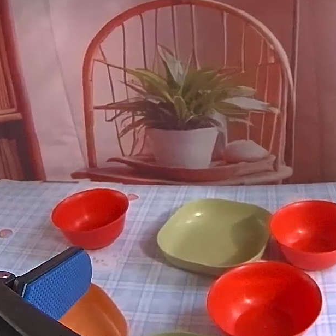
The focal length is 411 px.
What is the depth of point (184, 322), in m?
0.434
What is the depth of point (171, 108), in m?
0.781
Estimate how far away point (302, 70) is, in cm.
73.8
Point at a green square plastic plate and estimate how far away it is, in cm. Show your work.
Location: (212, 236)
Edges: (159, 229), (266, 244)
Size in the image = sqrt((266 - 159)^2 + (244 - 229)^2) = 108 px
Actual size: about 14.7 cm
Depth = focal length * actual size / size in the image = 411 * 14.7 / 108 = 55.9 cm
